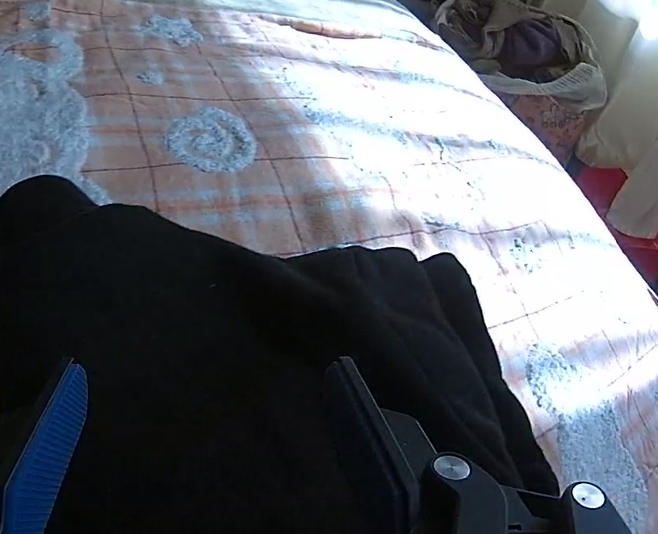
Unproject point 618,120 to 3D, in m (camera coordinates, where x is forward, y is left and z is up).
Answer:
(1.299, -0.917, 0.418)

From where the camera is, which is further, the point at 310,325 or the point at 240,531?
the point at 310,325

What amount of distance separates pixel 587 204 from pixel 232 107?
38.3cm

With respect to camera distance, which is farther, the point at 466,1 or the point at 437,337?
the point at 466,1

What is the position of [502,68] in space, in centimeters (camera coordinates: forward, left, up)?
(125.7, -51.1, 53.2)

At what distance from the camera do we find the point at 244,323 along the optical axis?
0.600 ft

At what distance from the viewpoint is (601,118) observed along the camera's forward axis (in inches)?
52.84

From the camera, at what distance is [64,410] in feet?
0.305

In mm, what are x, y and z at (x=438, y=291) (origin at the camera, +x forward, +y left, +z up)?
(244, -55, -12)

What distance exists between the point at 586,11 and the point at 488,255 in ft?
5.110

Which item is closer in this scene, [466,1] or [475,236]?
[475,236]

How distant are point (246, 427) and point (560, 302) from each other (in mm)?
282

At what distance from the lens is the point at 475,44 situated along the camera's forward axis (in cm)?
126.4

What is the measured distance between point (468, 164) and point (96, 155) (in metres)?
0.307

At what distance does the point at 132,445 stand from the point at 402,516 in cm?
9.9

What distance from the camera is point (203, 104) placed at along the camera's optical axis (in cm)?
34.1

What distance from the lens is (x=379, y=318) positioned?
196 millimetres

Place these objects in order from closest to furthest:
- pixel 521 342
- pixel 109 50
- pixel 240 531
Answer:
pixel 240 531 → pixel 521 342 → pixel 109 50

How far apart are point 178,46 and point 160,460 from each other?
14.12 inches

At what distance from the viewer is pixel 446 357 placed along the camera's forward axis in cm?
20.1

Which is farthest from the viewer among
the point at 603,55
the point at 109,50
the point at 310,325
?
the point at 603,55

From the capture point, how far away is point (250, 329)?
0.182m

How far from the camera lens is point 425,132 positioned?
432 mm
